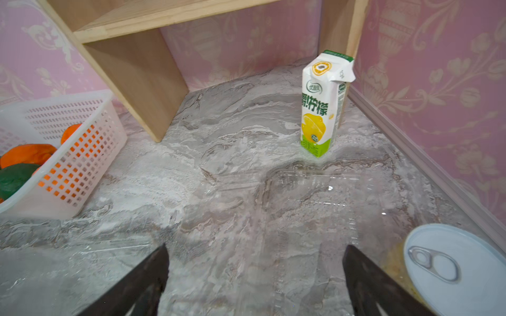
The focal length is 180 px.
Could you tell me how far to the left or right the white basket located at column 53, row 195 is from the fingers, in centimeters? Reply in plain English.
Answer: To be in line with the white basket located at column 53, row 195, the fingertips should slide 31.4 cm to the left.
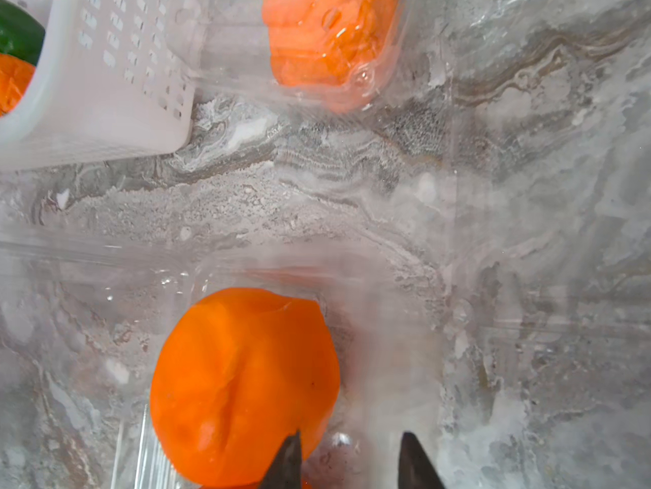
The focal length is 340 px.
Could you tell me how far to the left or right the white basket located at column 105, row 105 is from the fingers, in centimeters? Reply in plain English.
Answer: To be in line with the white basket located at column 105, row 105, the fingertips should slide 13.3 cm to the left.
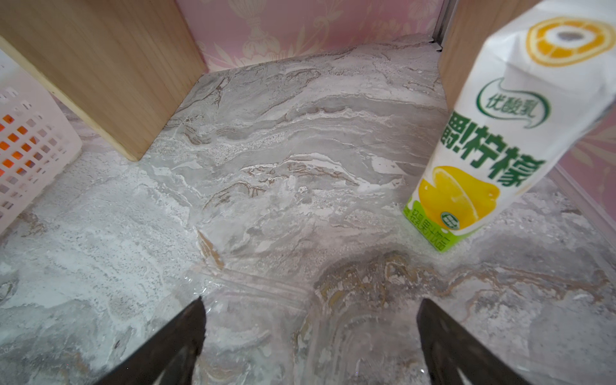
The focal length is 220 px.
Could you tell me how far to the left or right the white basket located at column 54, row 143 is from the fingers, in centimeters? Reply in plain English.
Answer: To be in line with the white basket located at column 54, row 143, the fingertips should slide 30.3 cm to the left.
